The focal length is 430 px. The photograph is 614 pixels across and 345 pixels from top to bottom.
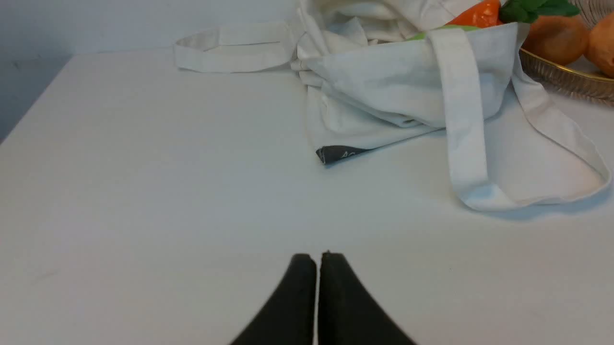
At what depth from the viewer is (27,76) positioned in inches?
22.34

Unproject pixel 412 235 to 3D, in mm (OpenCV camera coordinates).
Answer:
(71, 40, 298)

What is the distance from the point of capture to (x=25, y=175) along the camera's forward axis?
36.7cm

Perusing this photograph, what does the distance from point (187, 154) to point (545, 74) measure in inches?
13.23

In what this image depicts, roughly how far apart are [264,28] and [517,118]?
30.0 cm

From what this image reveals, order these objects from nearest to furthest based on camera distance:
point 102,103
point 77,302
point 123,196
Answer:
point 77,302 < point 123,196 < point 102,103

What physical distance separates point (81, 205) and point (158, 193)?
2.30 inches

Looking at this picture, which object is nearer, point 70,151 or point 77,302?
point 77,302

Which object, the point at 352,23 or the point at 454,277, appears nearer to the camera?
the point at 454,277

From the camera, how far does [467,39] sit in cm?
29.8

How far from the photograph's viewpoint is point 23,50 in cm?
54.5

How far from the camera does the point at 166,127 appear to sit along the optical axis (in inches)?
16.23

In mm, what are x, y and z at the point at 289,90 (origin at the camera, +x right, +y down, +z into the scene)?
(-21, -91, 453)

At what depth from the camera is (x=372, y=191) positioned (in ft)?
1.090

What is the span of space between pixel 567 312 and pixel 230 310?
0.196 meters

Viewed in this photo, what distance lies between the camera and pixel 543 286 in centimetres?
26.3

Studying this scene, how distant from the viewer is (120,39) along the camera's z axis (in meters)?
0.539

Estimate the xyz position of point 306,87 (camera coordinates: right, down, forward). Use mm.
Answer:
(-2, -95, 455)

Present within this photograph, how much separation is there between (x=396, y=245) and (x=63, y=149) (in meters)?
0.306

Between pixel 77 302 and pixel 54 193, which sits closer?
pixel 77 302

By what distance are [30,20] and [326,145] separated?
1.358ft

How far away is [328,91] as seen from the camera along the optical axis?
37.5cm

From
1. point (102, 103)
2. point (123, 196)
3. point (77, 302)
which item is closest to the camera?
point (77, 302)
